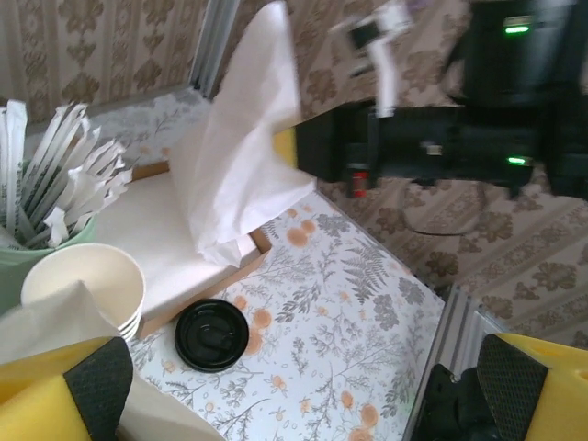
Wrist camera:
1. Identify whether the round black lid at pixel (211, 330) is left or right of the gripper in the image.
left
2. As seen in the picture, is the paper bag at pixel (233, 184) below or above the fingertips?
In the picture, the paper bag at pixel (233, 184) is above the fingertips.
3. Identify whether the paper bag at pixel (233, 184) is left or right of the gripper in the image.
left
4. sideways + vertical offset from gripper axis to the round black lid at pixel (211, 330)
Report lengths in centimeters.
Move the gripper 11.2 cm left and 25.4 cm down.
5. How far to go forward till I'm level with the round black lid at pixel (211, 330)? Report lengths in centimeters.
Still 28.1 cm.
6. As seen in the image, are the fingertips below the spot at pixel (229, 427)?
No.
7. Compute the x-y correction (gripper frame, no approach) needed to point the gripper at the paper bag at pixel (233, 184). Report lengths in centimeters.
The sideways and vertical offset from the gripper's axis to the paper bag at pixel (233, 184) is 6.1 cm left and 4.1 cm down.
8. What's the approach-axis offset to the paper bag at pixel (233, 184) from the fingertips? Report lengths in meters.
0.241 m forward.
